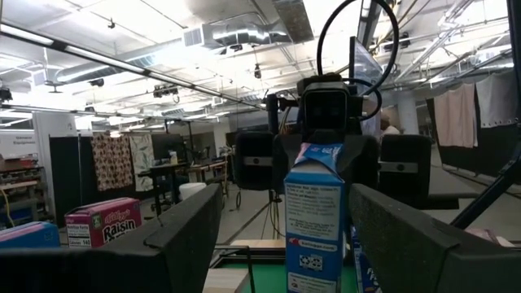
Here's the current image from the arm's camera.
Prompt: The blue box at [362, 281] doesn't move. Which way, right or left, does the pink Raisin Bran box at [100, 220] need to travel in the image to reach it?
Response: Right

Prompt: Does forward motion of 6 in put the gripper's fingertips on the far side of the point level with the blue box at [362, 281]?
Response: No

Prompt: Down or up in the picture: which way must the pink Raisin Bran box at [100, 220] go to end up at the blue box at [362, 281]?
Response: Down

